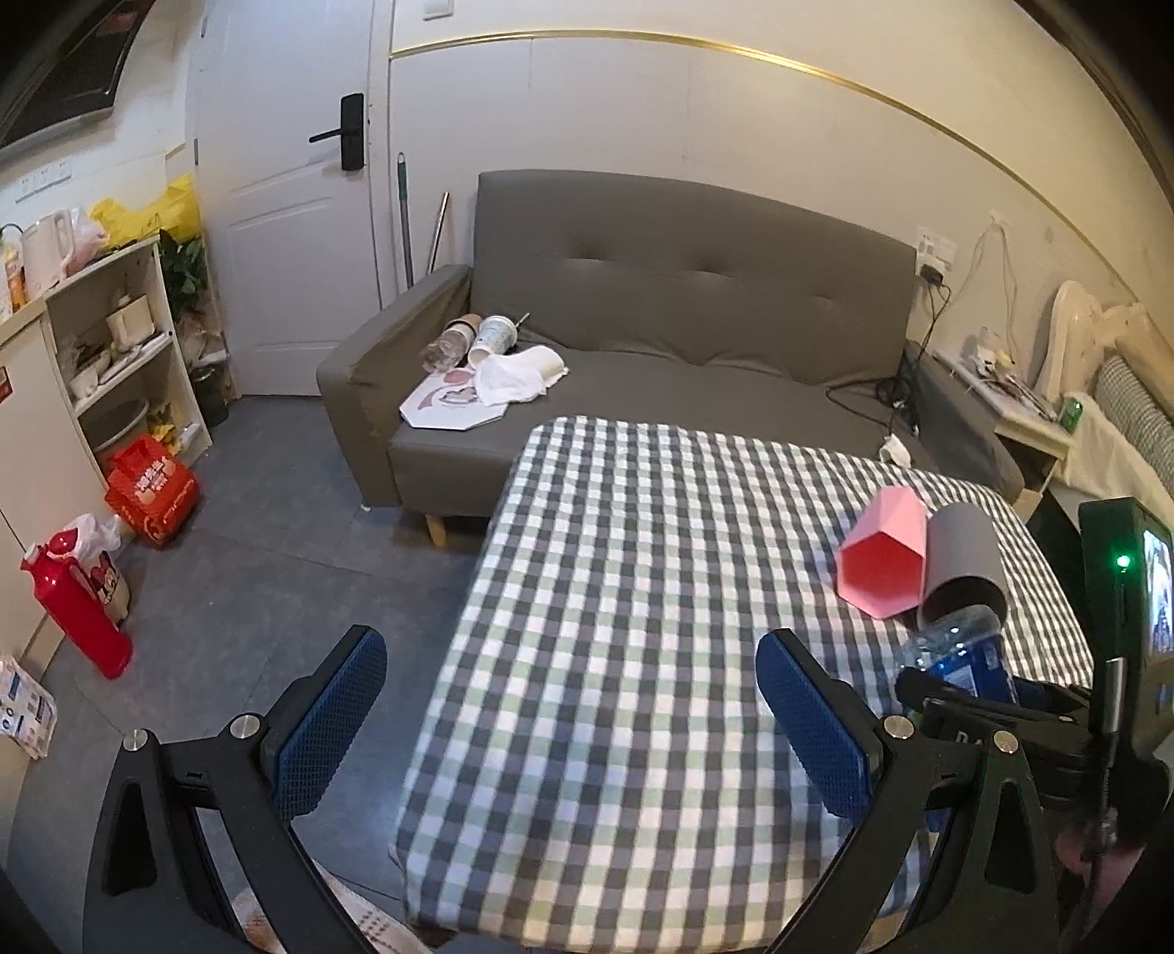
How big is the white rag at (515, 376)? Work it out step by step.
True size ≈ 19.5 cm
Opposite edges: (474, 385), (566, 366)
Size in the image = √((566 - 474)² + (385 - 366)²) = 94 px
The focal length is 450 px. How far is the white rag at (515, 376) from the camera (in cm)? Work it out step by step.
Depth = focal length · true size / size in the image = 450 · 19.5 / 94 = 93.4 cm
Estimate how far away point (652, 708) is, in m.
0.209
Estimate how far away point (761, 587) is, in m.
0.272
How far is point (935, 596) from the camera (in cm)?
24.0
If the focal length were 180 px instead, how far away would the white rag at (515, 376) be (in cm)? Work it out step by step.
Depth = focal length · true size / size in the image = 180 · 19.5 / 94 = 37.3 cm
